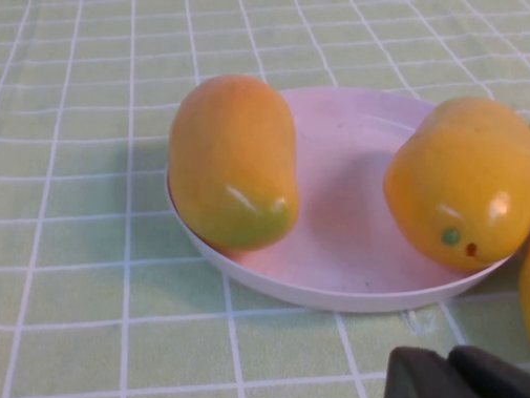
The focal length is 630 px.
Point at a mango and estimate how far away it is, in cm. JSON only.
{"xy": [231, 163], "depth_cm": 28.2}
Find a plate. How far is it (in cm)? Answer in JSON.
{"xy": [345, 259], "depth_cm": 31.4}
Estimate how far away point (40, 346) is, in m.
0.283
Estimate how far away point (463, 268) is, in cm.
28.1
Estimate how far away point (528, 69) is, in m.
0.459
